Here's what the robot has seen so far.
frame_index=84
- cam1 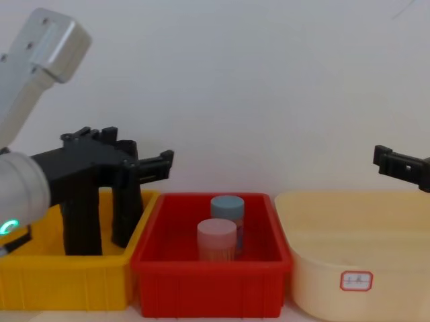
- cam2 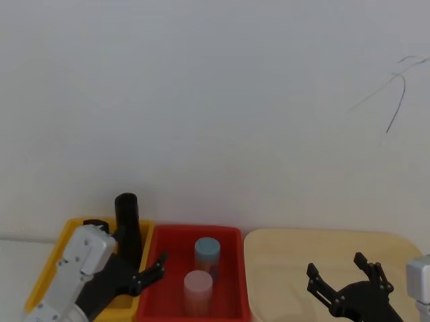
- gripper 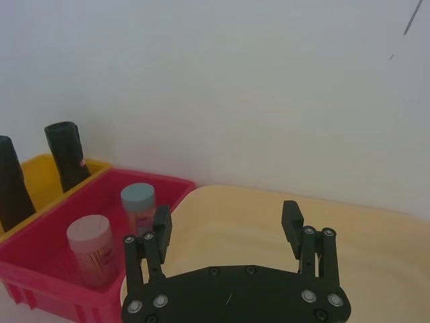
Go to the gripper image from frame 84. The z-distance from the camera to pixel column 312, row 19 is 30 cm.
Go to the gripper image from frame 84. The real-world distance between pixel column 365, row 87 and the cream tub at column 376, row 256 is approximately 24 cm.
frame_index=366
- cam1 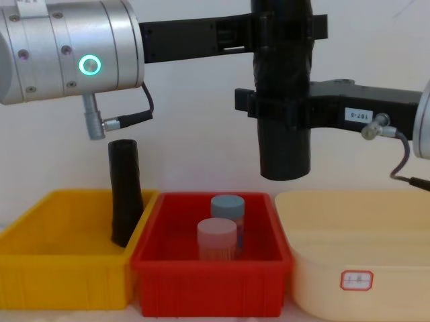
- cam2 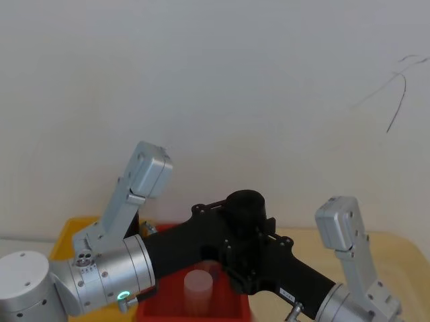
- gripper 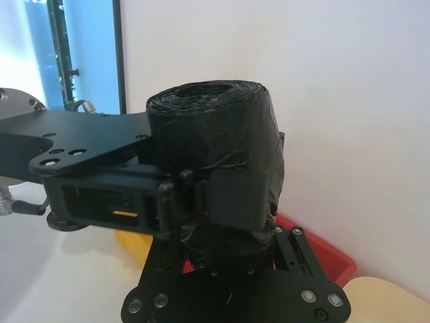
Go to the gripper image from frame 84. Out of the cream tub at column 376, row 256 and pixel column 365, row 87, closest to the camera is pixel column 365, row 87.
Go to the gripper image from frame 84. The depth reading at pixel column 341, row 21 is 29 cm.
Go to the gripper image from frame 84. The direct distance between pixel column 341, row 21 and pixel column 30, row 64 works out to 51 cm.
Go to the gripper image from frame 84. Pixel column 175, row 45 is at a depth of 38 cm.
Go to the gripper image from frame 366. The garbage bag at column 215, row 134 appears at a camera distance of 9 cm.
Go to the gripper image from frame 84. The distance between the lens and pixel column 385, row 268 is 36 cm.
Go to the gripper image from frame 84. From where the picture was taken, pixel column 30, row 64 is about 47 cm away.
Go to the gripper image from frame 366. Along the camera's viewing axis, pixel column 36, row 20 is 135 cm out.
